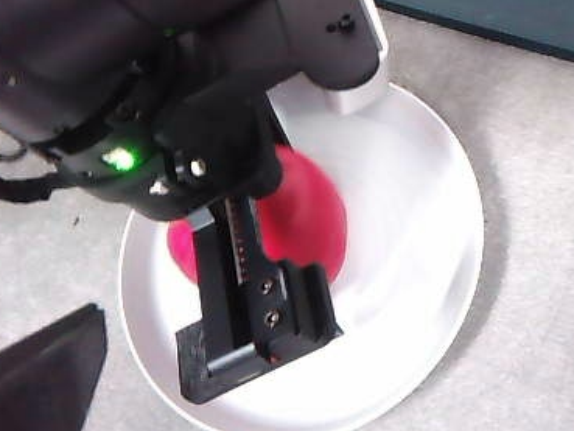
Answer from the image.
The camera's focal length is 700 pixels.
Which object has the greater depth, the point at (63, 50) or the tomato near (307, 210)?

The more distant is the tomato near (307, 210).

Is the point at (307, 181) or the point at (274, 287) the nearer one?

Pretty sure it's the point at (274, 287).

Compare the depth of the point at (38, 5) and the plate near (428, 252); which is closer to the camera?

That's the point at (38, 5).

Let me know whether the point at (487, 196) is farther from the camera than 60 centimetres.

Nope

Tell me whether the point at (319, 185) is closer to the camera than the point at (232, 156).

Nope

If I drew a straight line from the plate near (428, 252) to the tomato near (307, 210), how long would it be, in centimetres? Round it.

I get 6 centimetres.

